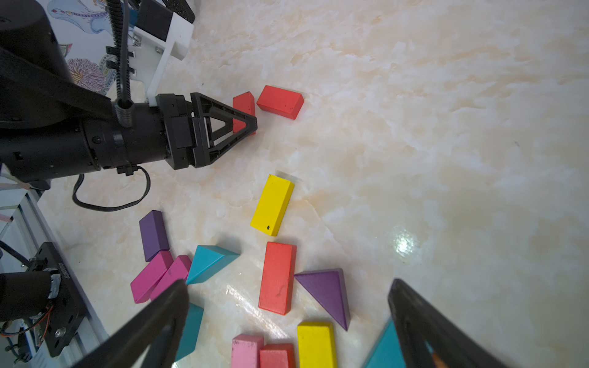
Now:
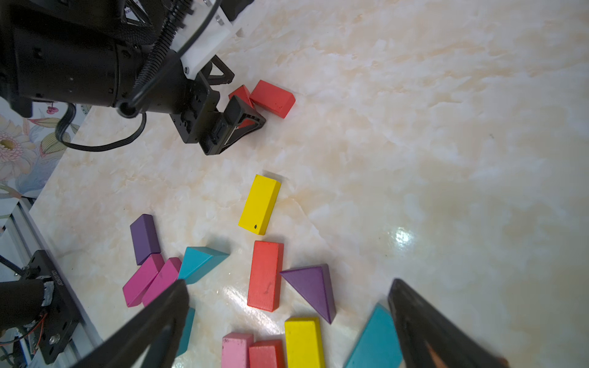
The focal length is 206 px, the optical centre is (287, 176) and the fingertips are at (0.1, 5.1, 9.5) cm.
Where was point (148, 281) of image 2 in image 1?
[156, 278]
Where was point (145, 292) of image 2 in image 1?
[153, 288]
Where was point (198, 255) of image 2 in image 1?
[208, 254]
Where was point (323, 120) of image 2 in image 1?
[339, 121]
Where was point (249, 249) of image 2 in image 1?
[261, 250]
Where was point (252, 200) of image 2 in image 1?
[264, 201]
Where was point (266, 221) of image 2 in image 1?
[279, 223]
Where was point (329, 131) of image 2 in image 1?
[345, 133]
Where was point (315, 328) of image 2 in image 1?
[329, 334]
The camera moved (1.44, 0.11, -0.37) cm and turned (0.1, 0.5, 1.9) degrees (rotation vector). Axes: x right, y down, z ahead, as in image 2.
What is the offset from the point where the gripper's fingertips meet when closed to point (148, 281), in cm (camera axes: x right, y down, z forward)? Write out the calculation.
In image 1: (156, 278)
Lens distortion: small
Without the rotation = (156, 278) rotated by (-0.1, -0.5, -1.9) degrees = (157, 283)
Shift in x = 157 − 148 = 9 px, too small to triangulate
Depth by eye ≈ 26.5 cm
Right of the camera ≈ -18.0 cm
Down from the camera ≈ 12.6 cm
Offset = (right, down, depth) − fingertips = (-18.0, 12.6, 26.5) − (0.1, 5.1, 9.5) = (-18.1, 7.5, 17.0) cm
Between the fingers? no
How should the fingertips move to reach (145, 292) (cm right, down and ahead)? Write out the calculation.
In image 1: (153, 288)
Lens distortion: small
Without the rotation = (153, 288) rotated by (-0.1, -0.5, -1.9) degrees = (154, 294)
Shift in x = 154 − 145 = 9 px, too small to triangulate
Depth by eye ≈ 26.8 cm
Right of the camera ≈ -18.5 cm
Down from the camera ≈ 14.1 cm
Offset = (right, down, depth) − fingertips = (-18.5, 14.1, 26.8) − (0.1, 5.1, 9.5) = (-18.6, 9.0, 17.3) cm
Between the fingers? no
